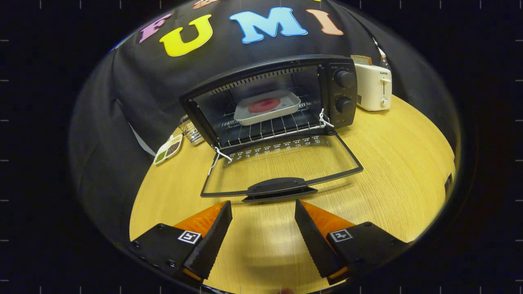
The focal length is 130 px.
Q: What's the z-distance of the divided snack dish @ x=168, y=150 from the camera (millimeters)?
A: 436 mm
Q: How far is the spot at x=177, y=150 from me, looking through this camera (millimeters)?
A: 409 mm
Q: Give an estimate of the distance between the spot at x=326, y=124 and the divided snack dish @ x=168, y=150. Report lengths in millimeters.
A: 544 mm
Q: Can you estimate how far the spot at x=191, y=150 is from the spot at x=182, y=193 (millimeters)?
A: 165 mm
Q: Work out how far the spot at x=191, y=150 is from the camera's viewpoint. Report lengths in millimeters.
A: 381 mm
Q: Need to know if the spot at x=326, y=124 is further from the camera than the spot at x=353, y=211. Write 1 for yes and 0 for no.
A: 1
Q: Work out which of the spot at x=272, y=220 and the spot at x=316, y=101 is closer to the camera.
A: the spot at x=272, y=220
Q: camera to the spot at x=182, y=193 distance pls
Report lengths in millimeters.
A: 269 mm
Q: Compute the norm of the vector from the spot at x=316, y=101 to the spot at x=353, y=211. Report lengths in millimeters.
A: 239 mm
